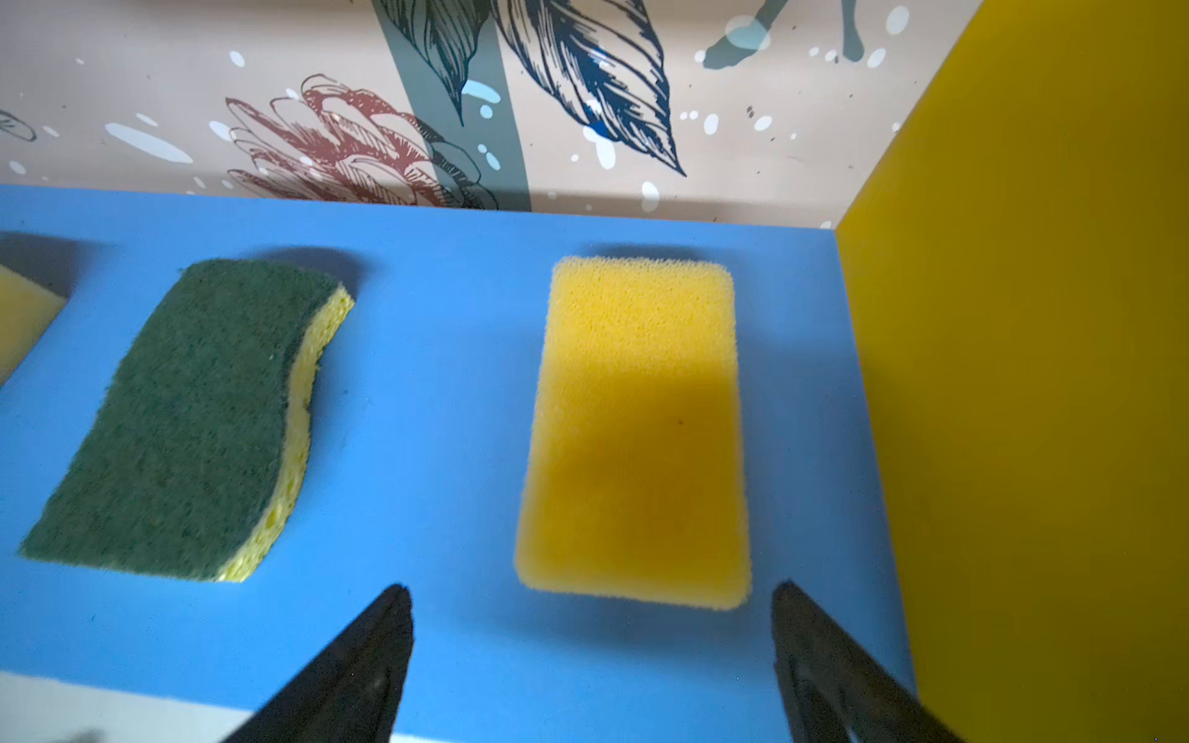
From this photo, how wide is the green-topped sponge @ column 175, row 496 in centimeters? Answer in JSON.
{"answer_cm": 7.6}

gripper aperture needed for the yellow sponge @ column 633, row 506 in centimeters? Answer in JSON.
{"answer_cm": 6.7}

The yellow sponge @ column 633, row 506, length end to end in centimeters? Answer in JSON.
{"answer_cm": 11.1}

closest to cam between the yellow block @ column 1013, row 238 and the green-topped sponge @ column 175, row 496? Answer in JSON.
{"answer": "yellow block"}

